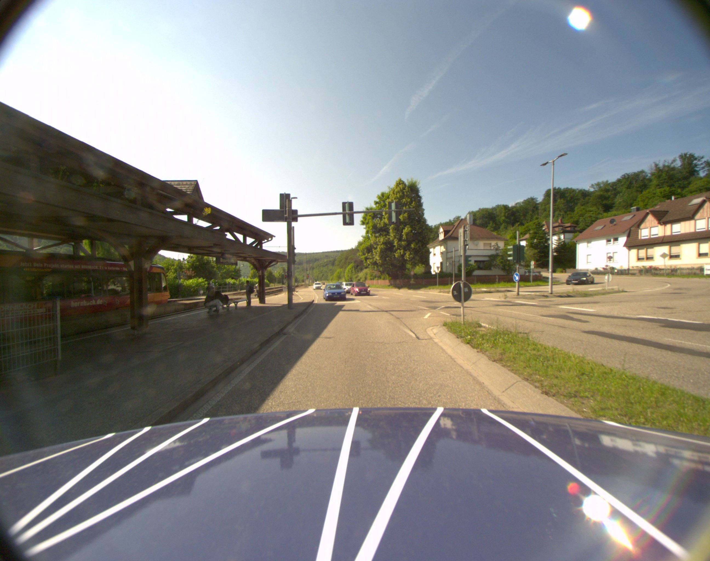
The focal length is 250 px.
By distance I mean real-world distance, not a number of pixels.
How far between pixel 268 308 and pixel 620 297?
69.9 ft

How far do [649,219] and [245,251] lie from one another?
55.4 meters

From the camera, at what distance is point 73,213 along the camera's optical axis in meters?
4.52

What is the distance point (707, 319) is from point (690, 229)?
42.2 metres

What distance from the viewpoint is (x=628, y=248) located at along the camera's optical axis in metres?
39.7

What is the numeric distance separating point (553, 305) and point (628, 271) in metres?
43.3

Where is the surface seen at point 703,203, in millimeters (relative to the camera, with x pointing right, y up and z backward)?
(43720, 10034, -31374)

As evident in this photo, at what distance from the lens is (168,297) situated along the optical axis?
65.5 ft

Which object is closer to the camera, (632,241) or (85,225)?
(85,225)

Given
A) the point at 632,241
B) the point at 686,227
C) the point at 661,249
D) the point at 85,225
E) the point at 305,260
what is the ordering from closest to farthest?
the point at 85,225 < the point at 686,227 < the point at 661,249 < the point at 632,241 < the point at 305,260

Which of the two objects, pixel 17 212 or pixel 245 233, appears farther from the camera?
pixel 245 233

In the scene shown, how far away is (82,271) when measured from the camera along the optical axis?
13454mm

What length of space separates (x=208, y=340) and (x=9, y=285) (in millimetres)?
10874

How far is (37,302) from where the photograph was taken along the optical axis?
37.8ft

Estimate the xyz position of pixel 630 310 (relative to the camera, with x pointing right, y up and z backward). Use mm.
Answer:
(10982, -1083, -10001)

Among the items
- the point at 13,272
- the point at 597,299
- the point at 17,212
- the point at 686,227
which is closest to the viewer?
the point at 17,212

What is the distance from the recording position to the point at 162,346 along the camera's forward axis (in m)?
6.95

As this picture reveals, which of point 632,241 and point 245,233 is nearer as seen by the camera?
point 245,233

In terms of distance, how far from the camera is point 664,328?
6.76 metres

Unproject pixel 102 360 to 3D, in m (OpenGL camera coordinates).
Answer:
(-5.90, -1.78, -5.80)

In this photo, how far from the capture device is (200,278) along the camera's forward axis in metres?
42.6

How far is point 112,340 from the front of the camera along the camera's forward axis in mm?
7913

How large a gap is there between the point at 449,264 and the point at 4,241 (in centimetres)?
4531
